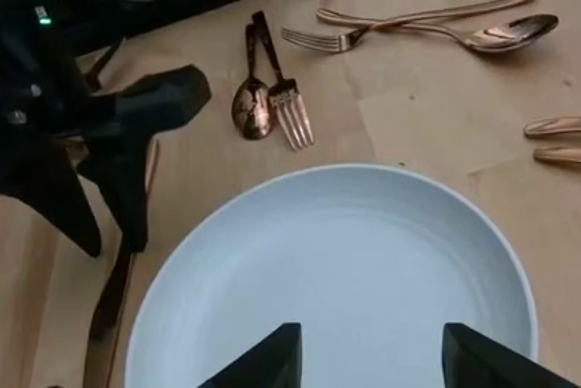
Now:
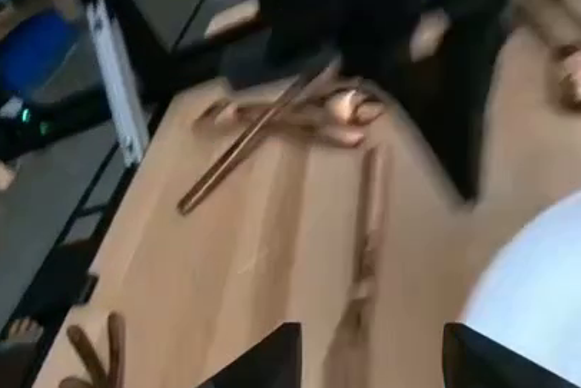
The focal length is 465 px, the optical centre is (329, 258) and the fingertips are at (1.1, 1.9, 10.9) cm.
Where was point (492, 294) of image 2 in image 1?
[170, 281]
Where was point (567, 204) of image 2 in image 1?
[223, 210]
